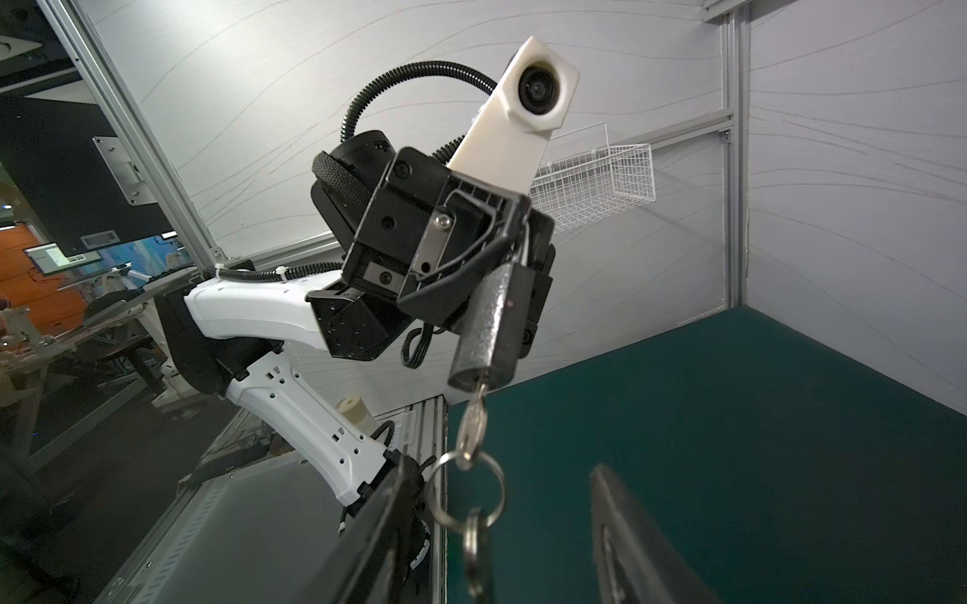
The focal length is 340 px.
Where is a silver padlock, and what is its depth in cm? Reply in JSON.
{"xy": [486, 323], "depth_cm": 8.8}
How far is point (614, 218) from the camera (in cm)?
71.3
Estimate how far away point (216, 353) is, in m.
0.372
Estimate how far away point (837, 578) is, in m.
0.347
